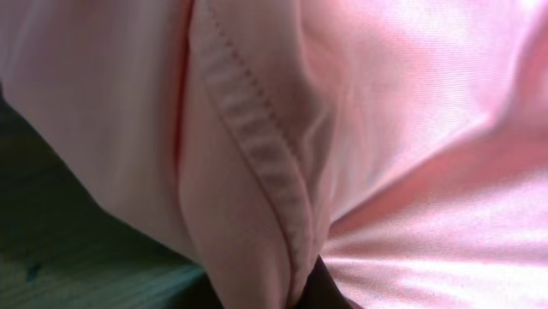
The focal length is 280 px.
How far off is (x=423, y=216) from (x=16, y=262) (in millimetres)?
154

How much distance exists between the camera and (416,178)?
12.6cm

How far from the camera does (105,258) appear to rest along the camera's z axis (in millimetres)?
92

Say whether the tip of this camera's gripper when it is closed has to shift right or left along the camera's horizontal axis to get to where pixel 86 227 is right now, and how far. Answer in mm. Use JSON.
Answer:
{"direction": "left", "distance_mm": 60}

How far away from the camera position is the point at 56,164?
81 mm

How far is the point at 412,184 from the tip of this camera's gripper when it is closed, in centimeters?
7.3

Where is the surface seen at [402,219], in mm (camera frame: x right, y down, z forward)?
(58, 29, 126)

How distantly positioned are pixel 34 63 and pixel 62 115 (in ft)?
0.048

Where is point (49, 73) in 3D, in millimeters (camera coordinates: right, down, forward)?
(-62, -22, 75)

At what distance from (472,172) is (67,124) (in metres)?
0.162

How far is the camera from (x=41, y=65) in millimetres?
74

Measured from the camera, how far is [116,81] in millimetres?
78

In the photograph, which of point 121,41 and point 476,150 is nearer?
point 121,41

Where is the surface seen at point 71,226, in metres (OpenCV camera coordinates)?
(-0.064, 0.022, 0.087)

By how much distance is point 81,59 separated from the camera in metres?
0.075

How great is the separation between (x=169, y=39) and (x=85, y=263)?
76 millimetres

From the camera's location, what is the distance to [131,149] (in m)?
0.083

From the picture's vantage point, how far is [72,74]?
76 mm

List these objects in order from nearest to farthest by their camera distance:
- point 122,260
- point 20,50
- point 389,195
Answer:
1. point 20,50
2. point 122,260
3. point 389,195

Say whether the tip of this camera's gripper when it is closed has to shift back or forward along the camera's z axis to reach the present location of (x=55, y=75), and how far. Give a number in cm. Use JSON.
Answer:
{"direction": "back", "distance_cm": 2.0}

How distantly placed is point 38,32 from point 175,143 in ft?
0.145

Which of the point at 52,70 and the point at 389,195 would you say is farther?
the point at 389,195

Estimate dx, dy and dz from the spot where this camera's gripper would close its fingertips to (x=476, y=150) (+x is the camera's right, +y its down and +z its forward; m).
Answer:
(0.095, -0.036, 0.034)

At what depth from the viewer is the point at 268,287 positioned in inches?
2.78

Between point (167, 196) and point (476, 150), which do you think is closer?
point (167, 196)

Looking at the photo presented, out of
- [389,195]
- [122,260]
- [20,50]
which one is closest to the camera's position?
[20,50]

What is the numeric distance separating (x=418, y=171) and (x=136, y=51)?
120 mm
